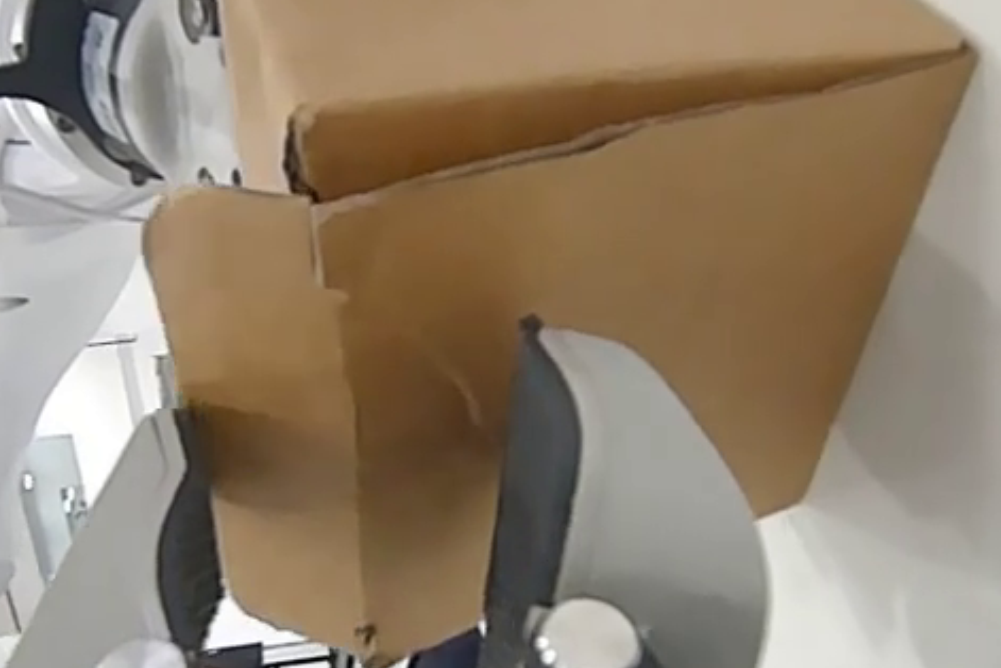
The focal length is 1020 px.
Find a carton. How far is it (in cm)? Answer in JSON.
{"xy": [602, 88], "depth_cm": 10.5}
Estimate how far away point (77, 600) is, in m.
0.098
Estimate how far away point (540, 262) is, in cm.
11.1
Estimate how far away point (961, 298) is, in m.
0.117
